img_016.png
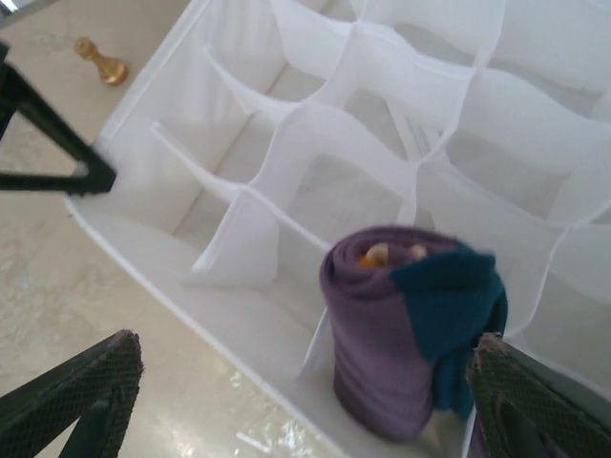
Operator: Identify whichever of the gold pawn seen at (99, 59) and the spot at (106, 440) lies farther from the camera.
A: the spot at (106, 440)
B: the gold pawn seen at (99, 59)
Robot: B: the gold pawn seen at (99, 59)
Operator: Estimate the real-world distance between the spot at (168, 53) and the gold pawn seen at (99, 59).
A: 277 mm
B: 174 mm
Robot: B: 174 mm
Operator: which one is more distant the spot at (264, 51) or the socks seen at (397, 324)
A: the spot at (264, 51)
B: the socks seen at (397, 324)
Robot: A: the spot at (264, 51)
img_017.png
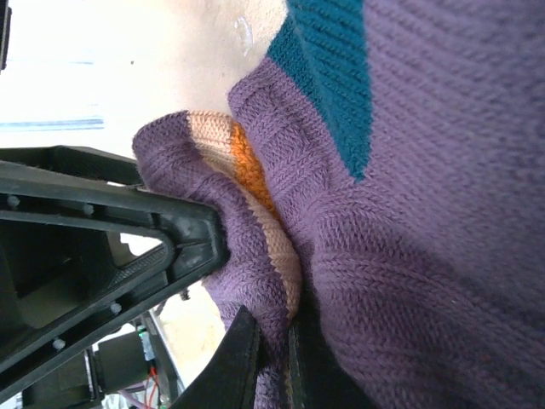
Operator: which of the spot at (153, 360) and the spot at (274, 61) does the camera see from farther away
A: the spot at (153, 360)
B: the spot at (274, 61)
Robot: A: the spot at (153, 360)
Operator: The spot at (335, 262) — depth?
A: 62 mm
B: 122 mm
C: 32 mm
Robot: A: 62 mm
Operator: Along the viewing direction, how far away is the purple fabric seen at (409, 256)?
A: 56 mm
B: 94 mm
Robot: A: 56 mm
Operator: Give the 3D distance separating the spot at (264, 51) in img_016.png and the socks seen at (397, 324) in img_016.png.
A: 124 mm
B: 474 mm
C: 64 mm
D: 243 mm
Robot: D: 243 mm
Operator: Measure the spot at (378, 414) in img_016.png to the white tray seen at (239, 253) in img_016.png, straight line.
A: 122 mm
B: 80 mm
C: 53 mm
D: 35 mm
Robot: A: 122 mm
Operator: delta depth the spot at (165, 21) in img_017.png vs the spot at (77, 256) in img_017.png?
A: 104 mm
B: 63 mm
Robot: B: 63 mm
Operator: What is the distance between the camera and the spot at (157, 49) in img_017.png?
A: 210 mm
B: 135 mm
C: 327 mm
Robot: A: 210 mm
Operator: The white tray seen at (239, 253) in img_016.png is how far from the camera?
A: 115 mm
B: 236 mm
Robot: B: 236 mm
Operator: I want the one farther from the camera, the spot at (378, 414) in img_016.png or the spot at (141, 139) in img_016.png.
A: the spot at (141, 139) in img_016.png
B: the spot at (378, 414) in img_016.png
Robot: A: the spot at (141, 139) in img_016.png
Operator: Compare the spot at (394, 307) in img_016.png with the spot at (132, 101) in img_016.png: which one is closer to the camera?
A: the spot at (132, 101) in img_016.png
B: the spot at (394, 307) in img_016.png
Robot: B: the spot at (394, 307) in img_016.png
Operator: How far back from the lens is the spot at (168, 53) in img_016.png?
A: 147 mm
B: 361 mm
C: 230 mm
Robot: C: 230 mm
